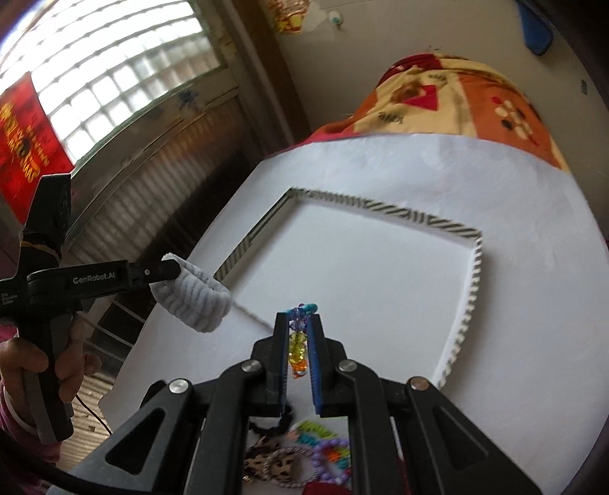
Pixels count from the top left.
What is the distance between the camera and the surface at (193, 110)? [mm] 447 mm
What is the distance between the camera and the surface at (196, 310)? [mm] 186 mm
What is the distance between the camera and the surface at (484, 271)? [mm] 234 mm
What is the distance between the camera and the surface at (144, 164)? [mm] 400 mm
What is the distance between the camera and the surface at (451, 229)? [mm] 269 mm
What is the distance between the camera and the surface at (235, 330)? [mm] 309 mm
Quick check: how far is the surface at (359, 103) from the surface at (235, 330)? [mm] 748 mm
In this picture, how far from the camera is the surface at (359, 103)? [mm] 620 mm
